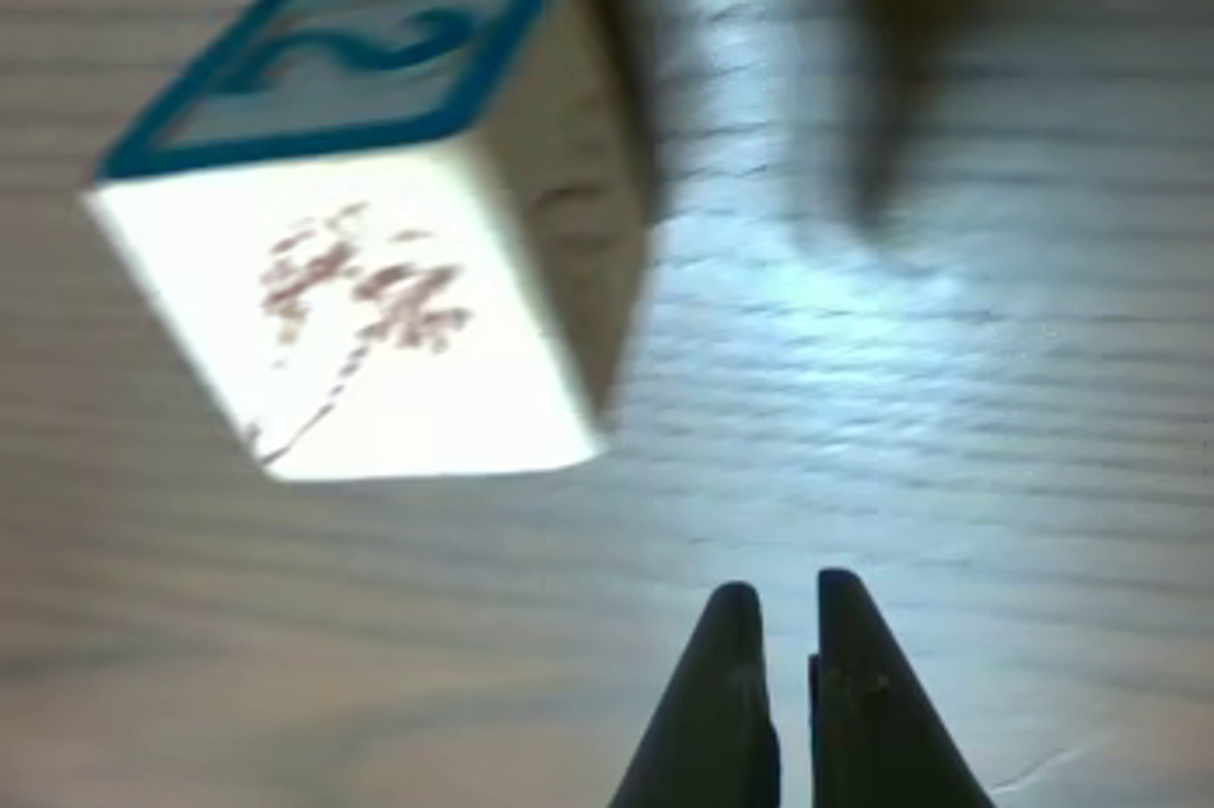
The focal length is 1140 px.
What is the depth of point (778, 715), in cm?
15.9
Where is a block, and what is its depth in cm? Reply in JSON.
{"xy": [365, 194], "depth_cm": 7.1}
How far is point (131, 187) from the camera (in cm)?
7.2
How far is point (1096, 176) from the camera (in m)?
0.101
